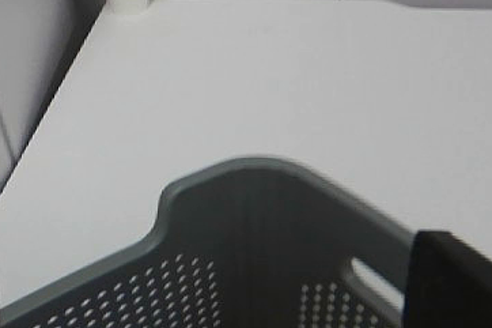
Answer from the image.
What's the fingertip-to-target distance if the target is the grey basket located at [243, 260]?
330 millimetres
